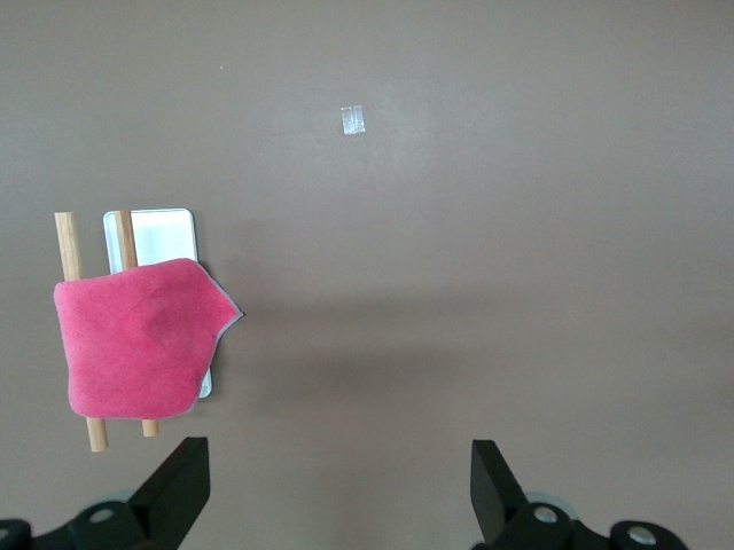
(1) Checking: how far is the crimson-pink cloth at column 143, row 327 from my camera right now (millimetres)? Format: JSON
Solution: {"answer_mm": 448}
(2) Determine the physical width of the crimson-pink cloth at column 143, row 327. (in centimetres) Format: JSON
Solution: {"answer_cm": 17.1}
